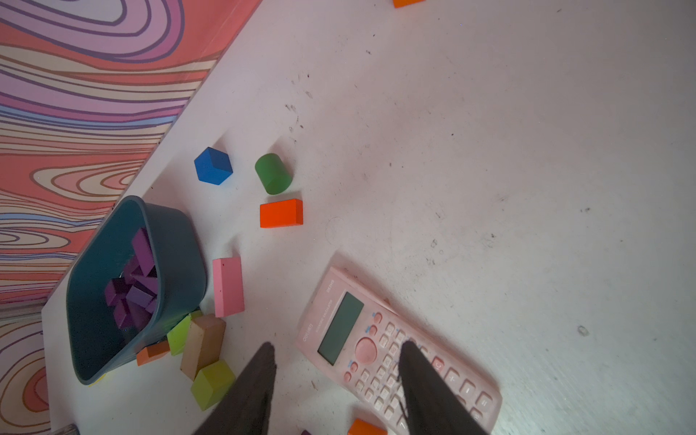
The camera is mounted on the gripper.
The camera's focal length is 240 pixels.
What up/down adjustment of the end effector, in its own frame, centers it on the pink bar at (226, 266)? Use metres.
down 0.087
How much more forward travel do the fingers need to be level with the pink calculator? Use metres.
0.086
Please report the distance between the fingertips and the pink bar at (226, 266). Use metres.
0.229
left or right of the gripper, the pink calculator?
right
